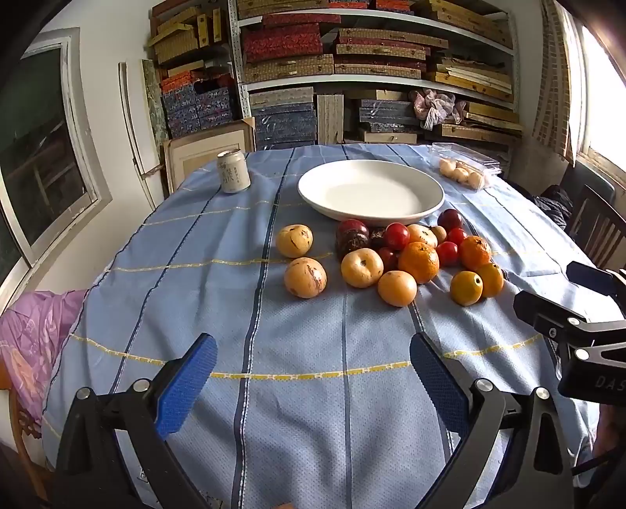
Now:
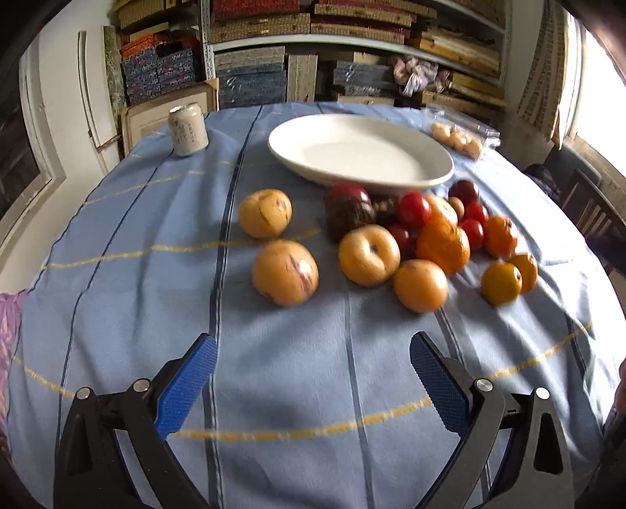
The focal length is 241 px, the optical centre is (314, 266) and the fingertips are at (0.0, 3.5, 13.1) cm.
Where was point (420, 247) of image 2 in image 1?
[400, 262]
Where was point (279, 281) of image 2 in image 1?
[300, 282]
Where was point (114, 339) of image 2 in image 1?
[180, 320]
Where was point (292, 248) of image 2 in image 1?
[310, 261]
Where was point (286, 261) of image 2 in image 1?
[305, 270]
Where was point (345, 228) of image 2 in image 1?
[346, 250]
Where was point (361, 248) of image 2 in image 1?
[355, 263]
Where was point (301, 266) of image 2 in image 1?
[315, 273]
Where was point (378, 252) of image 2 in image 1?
[366, 265]
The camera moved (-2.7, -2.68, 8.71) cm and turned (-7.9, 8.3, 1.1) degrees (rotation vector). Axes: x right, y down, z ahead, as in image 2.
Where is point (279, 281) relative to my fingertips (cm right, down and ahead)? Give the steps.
Same point in image 1: (300, 282)
Lens distortion: small
Without the rotation = (300, 282) rotated by (7.9, -8.3, -1.1) degrees = (264, 249)
Parallax in y = 249 - 281 = -32 px
Pixels from centre = 249 - 266 = -17 px
Depth = (focal length × move down - pixels from centre × move ahead) / parallax = (241 × (-2.68) - (-17) × 8.71) / (-32) = (-645.88 - (-148.07)) / (-32) = -497.81 / (-32) = 15.6 cm
Right of the camera = (x - centre x) × depth / focal length = (279 - 314) × 15.6 / 241 = -2.3 cm
Down from the camera = (y - centre y) × depth / focal length = (281 - 266) × 15.6 / 241 = 1.0 cm
Offset = (right, down, depth) - fingertips = (-2.3, 1.0, 15.6) - (0.0, 3.5, 13.1) = (-2.3, -2.5, 2.5) cm
Between the fingers? no
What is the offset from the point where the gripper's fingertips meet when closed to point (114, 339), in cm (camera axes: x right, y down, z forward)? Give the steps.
Same point in image 1: (180, 320)
Lens distortion: too large to triangulate
Depth ≈ 13.9 cm
Right of the camera ≈ -16.4 cm
Down from the camera ≈ 5.9 cm
Offset = (right, down, depth) - fingertips = (-16.4, 5.9, 13.9) - (0.0, 3.5, 13.1) = (-16.4, 2.4, 0.8) cm
Between the fingers? no
